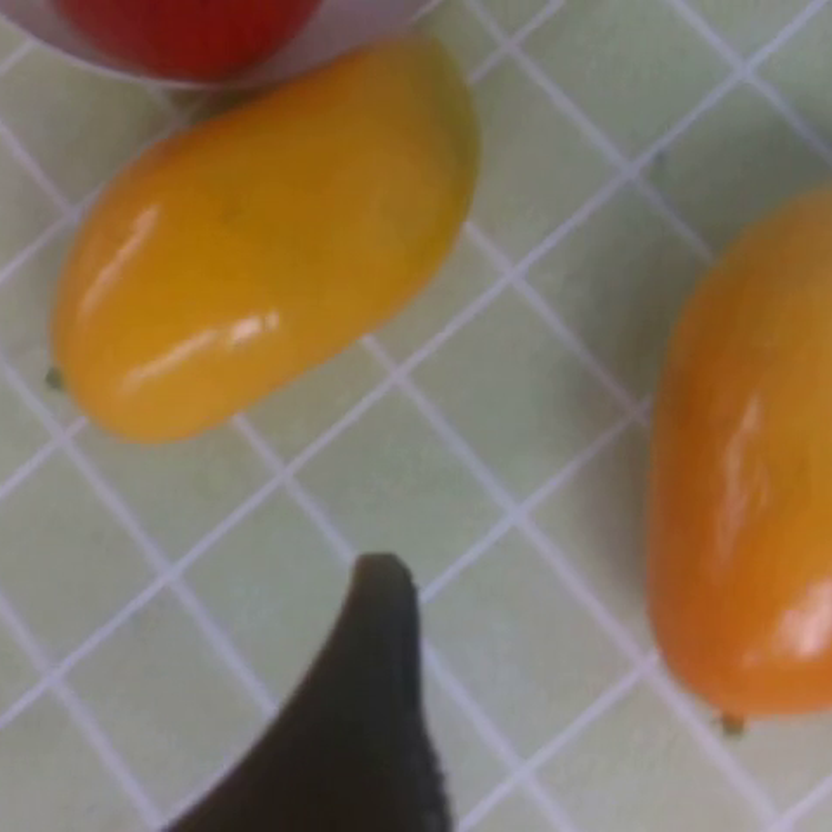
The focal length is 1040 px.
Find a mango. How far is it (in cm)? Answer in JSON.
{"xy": [768, 467], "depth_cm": 20.9}
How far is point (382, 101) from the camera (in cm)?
24.0
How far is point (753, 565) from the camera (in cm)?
21.1
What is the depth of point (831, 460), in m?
0.206
